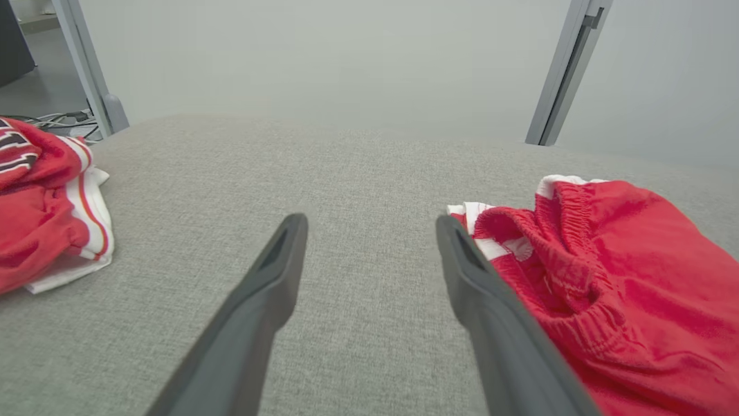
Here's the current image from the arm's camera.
[INFO] the point at column 266, row 127 vs the point at column 332, row 202 depth delta: 144 mm
[INFO] camera range to the point at column 344, row 374: 170 mm
[INFO] distance to the point at column 133, row 70 minus distance to the point at column 229, row 347: 693 mm
[INFO] sensor-to-point at column 251, row 342 distance: 67 mm
[INFO] range to the point at column 668, row 178: 343 mm
